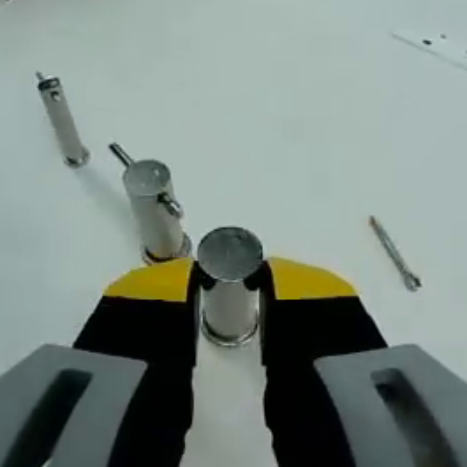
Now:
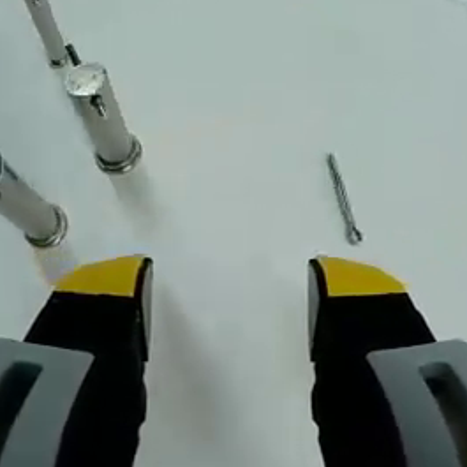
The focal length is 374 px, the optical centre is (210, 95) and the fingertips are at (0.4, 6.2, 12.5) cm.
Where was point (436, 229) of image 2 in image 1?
out of view
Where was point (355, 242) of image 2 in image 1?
[414, 288]
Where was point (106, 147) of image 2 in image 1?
[159, 244]
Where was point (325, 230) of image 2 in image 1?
[381, 282]
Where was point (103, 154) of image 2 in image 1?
[153, 250]
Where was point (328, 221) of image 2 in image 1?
[384, 274]
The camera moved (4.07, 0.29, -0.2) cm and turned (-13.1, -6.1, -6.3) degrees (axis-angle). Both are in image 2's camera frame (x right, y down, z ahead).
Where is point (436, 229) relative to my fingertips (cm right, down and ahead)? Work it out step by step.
Same point in image 1: out of view, so can't triangulate
Depth by eye: about 16.6 cm
Right of the camera: about 12.2 cm
Down from the camera: about 7.3 cm
Offset = (right, down, depth) - fingertips = (12.2, 7.3, 16.6) - (0.4, 6.2, 12.5) = (11.8, 1.1, 4.1) cm
Between the fingers? no
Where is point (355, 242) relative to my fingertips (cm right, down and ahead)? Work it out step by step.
Same point in image 1: (414, 288)
Lens distortion: too large to triangulate
Depth by eye: about 16.6 cm
Right of the camera: about 7.2 cm
Down from the camera: about 7.3 cm
Offset = (right, down, depth) - fingertips = (7.2, 7.3, 16.6) - (0.4, 6.2, 12.5) = (6.8, 1.1, 4.1) cm
Between the fingers? no
